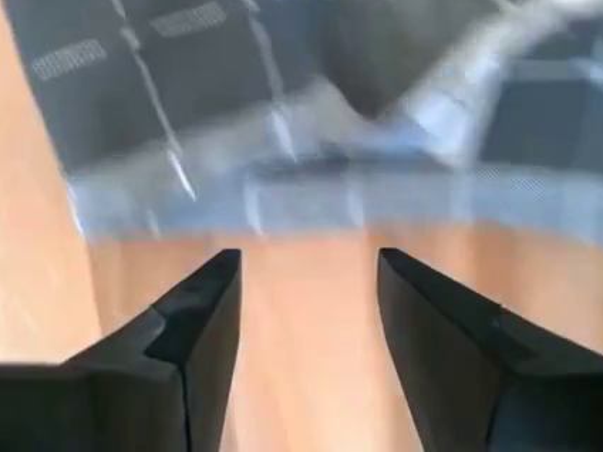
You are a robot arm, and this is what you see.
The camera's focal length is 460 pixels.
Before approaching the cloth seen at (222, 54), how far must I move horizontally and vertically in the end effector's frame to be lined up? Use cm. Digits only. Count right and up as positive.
(-2.5, 4.7)

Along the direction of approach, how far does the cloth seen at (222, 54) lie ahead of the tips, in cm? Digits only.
5.0

